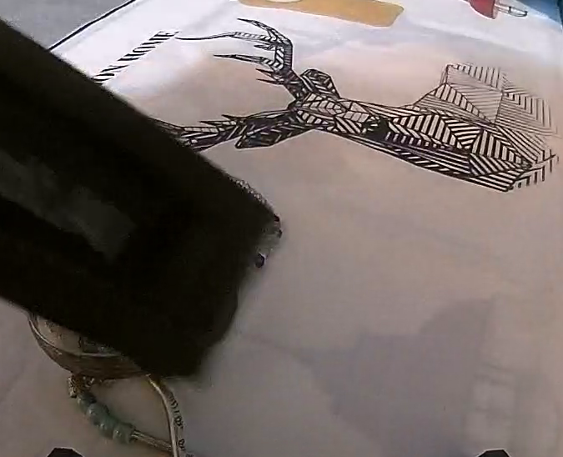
**Question:** Camera distance of the spot at pixel (x=476, y=173) (inches)? Just the number.
**Answer:** 7.7

**Question:** What is the distance between the camera and the spot at pixel (x=561, y=72) (inches)? Just the number.
**Answer:** 11.2

**Question:** Where along the depth axis is the spot at pixel (x=146, y=422), counting from the camera (inches)? Just the number.
**Answer:** 4.7

**Question:** At what distance from the camera does the spot at pixel (x=429, y=123) appear (inches)? Just the number.
**Answer:** 8.7

**Question:** Depth estimate for the spot at pixel (x=39, y=432), please. (in inches) Just the number.
**Answer:** 4.5

**Question:** Which is closer to where the photo was taken from, the spot at pixel (x=416, y=303) or the spot at pixel (x=389, y=197)?
**Answer:** spot at pixel (x=416, y=303)

**Question:** how far apart the spot at pixel (x=146, y=422) and the spot at pixel (x=416, y=303)
(in inches) Just the number.
**Answer:** 3.3

